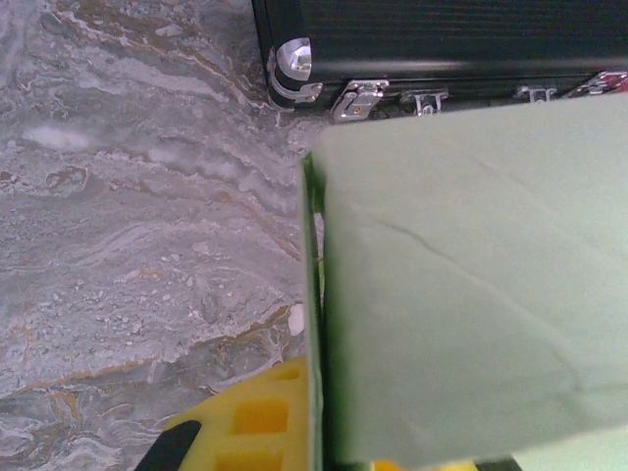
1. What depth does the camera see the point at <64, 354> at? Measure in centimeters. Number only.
20.7
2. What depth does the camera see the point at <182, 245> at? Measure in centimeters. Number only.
23.1
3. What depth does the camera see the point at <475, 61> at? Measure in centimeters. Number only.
23.2
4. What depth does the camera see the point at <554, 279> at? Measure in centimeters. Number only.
6.0
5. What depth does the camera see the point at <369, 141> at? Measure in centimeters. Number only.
8.0
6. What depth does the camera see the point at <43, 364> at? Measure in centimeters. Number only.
20.4
